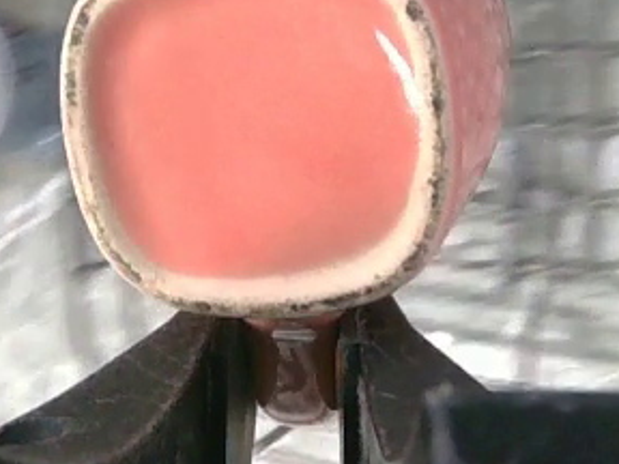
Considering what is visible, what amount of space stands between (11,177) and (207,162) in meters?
0.422

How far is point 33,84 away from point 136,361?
1.000 ft

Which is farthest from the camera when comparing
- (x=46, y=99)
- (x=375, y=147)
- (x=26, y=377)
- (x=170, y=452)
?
(x=26, y=377)

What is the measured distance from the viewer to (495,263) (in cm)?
35.7

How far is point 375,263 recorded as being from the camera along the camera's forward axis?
0.319 ft

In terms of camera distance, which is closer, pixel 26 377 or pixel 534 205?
pixel 534 205

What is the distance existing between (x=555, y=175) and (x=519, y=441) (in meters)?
0.314

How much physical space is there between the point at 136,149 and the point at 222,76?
13mm

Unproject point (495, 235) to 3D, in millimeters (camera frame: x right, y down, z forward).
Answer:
(78, 1, 355)

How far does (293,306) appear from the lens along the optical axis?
101mm

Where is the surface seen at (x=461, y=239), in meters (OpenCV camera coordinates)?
(0.065, 0.003, 0.363)

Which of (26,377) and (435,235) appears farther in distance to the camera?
(26,377)

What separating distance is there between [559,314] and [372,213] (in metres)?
0.273

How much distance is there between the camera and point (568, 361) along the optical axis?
0.349 metres

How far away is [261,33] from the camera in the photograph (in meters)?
0.089

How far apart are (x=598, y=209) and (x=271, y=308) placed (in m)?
0.261

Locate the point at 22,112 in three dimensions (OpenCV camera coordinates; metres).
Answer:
(-0.125, -0.053, 0.370)

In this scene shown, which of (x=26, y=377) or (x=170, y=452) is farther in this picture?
(x=26, y=377)

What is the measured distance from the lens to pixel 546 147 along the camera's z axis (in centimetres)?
33.9

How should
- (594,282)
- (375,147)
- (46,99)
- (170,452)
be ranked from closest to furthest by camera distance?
1. (170,452)
2. (375,147)
3. (594,282)
4. (46,99)

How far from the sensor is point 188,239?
0.323 ft

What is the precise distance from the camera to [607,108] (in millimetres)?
326

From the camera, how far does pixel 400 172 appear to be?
0.092 m
